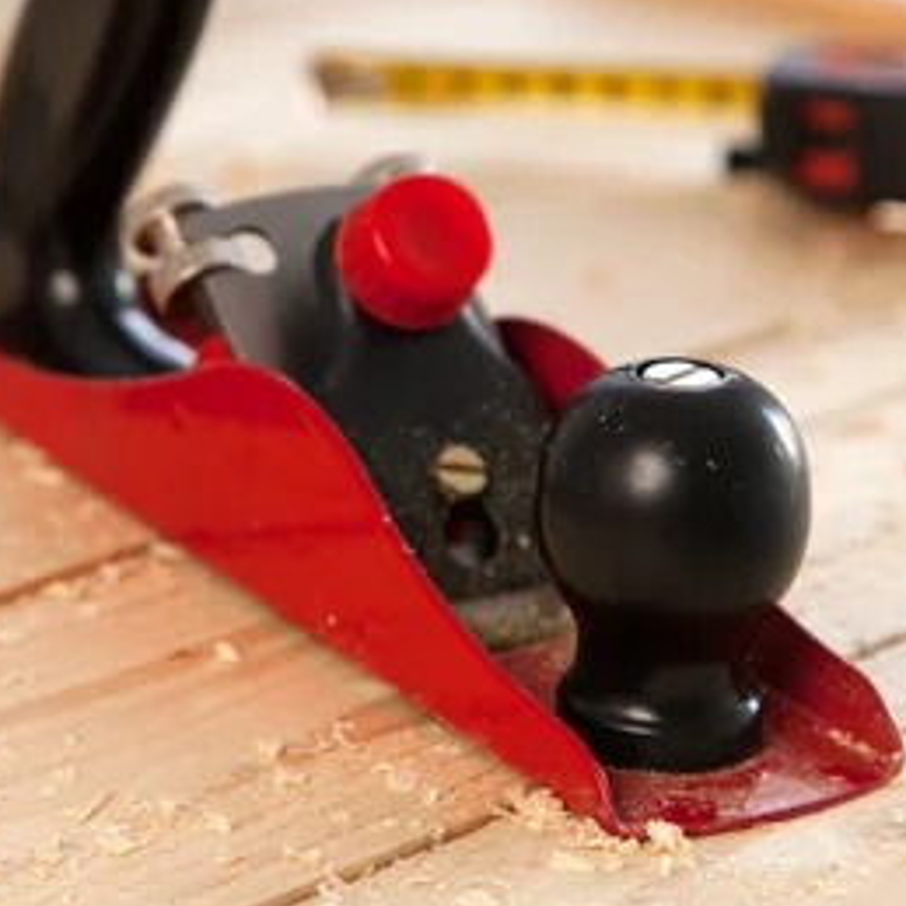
Q1. How long is the yellow measuring tape blade located at (x=529, y=82) in actual size (cm)? No need to be exact.
A1. 10 cm

Q2. how far apart the yellow measuring tape blade located at (x=529, y=82) and the black plane handle located at (x=92, y=64)
Report lengths in cm. No need to be exact.
A2. 20 cm

